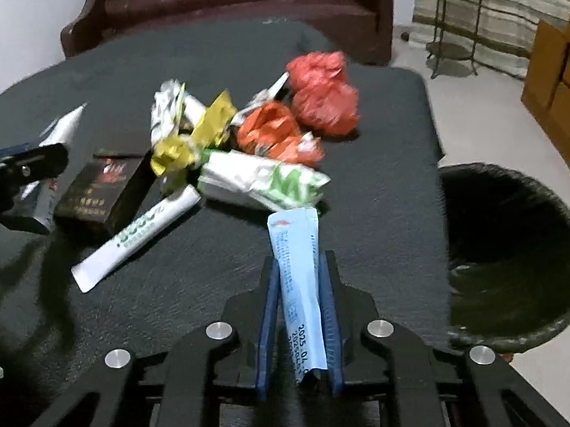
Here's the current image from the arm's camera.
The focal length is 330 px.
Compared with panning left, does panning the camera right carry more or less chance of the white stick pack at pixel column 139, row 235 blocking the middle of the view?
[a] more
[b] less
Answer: b
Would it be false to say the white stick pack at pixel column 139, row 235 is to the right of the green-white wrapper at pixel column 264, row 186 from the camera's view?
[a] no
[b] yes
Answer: b
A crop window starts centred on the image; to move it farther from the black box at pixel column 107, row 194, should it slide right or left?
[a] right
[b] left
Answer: a
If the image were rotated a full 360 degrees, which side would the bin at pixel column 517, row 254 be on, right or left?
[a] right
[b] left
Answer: a
